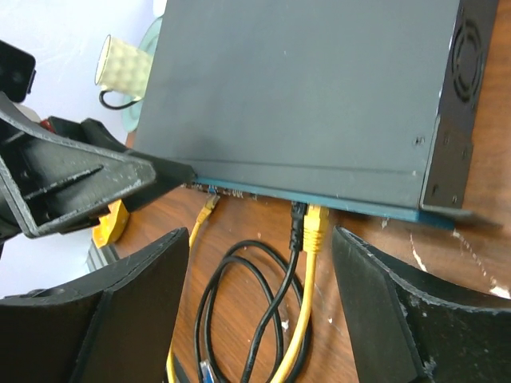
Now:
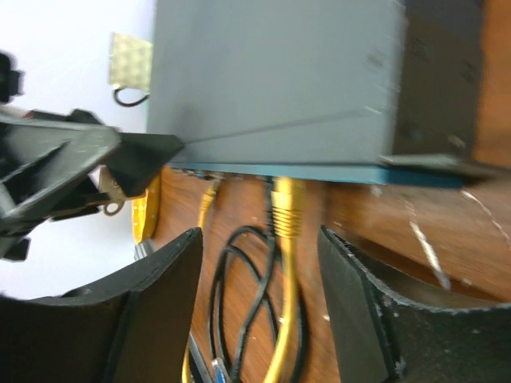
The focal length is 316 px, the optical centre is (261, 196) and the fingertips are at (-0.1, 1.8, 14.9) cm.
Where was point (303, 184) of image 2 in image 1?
[327, 211]
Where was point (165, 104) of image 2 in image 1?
[167, 122]
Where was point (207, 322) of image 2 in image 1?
[194, 327]
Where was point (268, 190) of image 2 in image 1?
[295, 213]
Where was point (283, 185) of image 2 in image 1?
[313, 211]
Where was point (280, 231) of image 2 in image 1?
[306, 247]
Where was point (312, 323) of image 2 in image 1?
[315, 325]
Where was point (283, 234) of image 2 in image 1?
[309, 249]
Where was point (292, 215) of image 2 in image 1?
[318, 235]
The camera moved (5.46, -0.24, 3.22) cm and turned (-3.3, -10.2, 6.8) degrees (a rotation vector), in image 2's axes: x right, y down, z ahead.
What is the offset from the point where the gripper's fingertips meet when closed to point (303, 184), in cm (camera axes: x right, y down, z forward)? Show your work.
Match in image 1: (327, 211)
Lens distortion: small
Corrected for the turn = (327, 211) rotated by (3.3, 10.2, -6.8) degrees = (389, 181)
Disparity in x = 389 - 303 = 86 px
Pixels from centre = 389 - 261 = 128 px
Depth = (focal length * move right - pixels from centre * move ahead) / disparity = (316 * 5.46 - 128 * 3.22) / 86 = (1725.36 - 412.16) / 86 = 1313.2 / 86 = 15.3 cm
Right of the camera = (x - centre x) * depth / focal length = (303 - 261) * 15.3 / 316 = 2.0 cm
Down from the camera = (y - centre y) * depth / focal length = (184 - 196) * 15.3 / 316 = -0.6 cm
Offset = (right, down, depth) - fingertips = (2.0, -0.6, 15.3) - (-0.1, 1.8, 14.9) = (2.1, -2.4, 0.4) cm
Between the fingers? no
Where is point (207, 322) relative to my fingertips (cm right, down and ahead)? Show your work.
Match in image 1: (194, 327)
Lens distortion: small
Corrected for the turn = (194, 327) rotated by (3.3, 10.2, -6.8) degrees = (266, 308)
Disparity in x = 266 - 207 = 59 px
Pixels from centre = 266 - 261 = 5 px
Depth = (focal length * move right - pixels from centre * move ahead) / disparity = (316 * 5.46 - 5 * 3.22) / 59 = (1725.36 - 16.1) / 59 = 1709.26 / 59 = 29.0 cm
Right of the camera = (x - centre x) * depth / focal length = (207 - 261) * 29.0 / 316 = -5.0 cm
Down from the camera = (y - centre y) * depth / focal length = (322 - 196) * 29.0 / 316 = 11.6 cm
Offset = (right, down, depth) - fingertips = (-5.0, 11.6, 29.0) - (-0.1, 1.8, 14.9) = (-4.9, 9.8, 14.1) cm
Between the fingers? no
